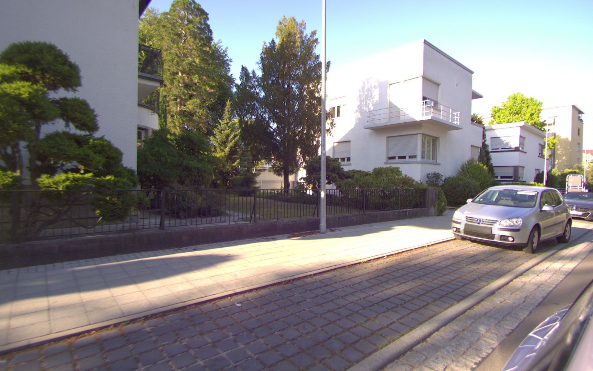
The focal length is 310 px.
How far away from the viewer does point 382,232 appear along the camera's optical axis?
8288 millimetres

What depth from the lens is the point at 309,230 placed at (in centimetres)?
809

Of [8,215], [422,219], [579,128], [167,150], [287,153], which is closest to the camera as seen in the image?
[8,215]

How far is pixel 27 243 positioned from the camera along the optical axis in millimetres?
4564

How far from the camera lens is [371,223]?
965 centimetres

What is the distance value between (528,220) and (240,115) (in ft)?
40.8

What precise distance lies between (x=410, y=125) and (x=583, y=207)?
29.4 feet

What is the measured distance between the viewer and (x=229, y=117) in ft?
83.8

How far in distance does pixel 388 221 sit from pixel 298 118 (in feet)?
22.5

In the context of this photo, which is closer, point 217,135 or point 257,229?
point 257,229

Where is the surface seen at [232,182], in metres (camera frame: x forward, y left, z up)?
(21.68, 4.27, -0.05)

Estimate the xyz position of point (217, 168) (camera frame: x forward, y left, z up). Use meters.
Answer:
(22.92, 5.58, 1.01)

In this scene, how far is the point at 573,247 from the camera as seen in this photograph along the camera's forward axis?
7679 mm

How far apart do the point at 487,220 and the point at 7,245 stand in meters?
8.98

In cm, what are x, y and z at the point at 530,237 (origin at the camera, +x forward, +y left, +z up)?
(674, -524, -118)

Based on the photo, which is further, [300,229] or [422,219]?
[422,219]

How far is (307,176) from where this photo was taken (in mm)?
14687

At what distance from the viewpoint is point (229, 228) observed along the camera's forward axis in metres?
6.68

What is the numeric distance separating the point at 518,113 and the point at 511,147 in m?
16.8

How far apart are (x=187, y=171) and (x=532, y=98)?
174 feet

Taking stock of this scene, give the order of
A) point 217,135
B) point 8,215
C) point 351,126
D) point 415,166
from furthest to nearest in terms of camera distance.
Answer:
point 217,135, point 351,126, point 415,166, point 8,215

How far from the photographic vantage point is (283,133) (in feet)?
49.0
